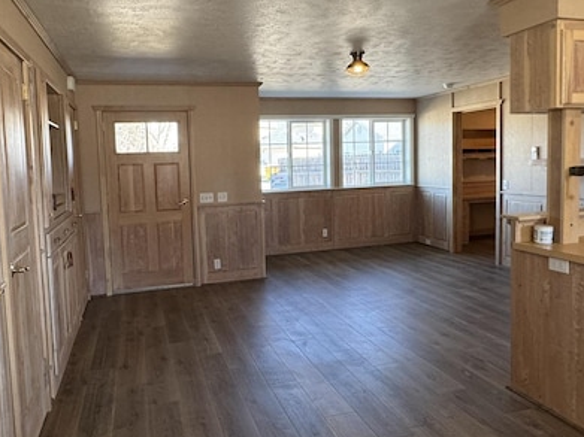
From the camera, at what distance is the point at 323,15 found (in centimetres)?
294

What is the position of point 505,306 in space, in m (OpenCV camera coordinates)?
(2.02, 0.82, 4.53)

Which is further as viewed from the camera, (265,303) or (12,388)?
(265,303)

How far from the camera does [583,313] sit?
2507mm

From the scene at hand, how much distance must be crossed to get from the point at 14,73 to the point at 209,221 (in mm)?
3336

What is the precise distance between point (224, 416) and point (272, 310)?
1.89 metres

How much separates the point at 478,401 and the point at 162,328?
2.60 metres

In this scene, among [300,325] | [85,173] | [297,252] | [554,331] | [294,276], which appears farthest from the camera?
[297,252]

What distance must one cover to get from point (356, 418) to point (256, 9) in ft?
8.24

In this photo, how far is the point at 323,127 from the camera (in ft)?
23.7

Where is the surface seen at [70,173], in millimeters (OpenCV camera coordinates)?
(-2072, -424, 4109)

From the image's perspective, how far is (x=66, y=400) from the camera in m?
2.87

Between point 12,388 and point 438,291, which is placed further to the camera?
point 438,291

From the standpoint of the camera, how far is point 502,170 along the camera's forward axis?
6117 mm

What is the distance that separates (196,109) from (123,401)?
337cm

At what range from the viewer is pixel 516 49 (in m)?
2.74

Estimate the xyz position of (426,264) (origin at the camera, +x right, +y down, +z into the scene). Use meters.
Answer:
(1.79, 0.60, 6.28)

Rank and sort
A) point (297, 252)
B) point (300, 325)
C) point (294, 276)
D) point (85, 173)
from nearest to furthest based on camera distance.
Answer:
point (300, 325) < point (85, 173) < point (294, 276) < point (297, 252)

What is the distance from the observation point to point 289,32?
3.29 metres

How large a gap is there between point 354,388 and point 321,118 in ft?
16.1

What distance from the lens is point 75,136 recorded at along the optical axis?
4688 millimetres

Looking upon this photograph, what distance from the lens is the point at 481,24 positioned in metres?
3.29

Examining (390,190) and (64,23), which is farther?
(390,190)
